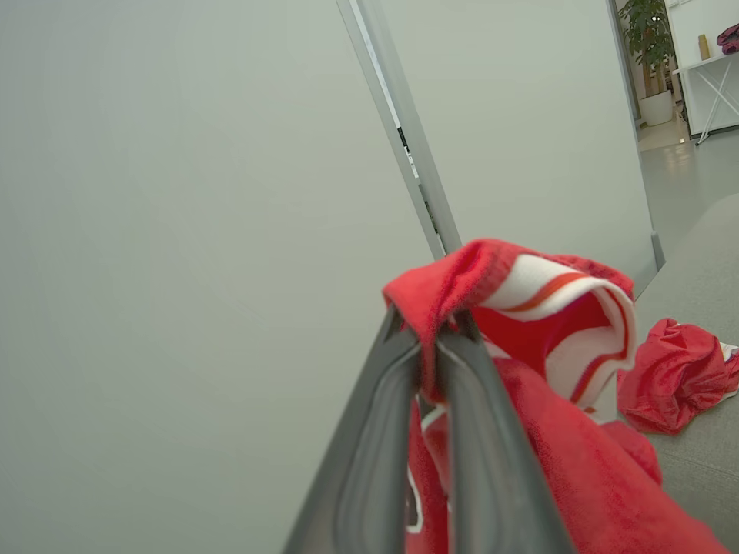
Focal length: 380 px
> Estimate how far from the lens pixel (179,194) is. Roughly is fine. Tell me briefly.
The camera is 51 cm from pixel (179,194).
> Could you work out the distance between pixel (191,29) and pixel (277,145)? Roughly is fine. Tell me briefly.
18 cm or so.
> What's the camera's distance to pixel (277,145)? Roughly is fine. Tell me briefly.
About 57 cm.
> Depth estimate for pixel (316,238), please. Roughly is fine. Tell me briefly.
Its depth is about 62 cm.
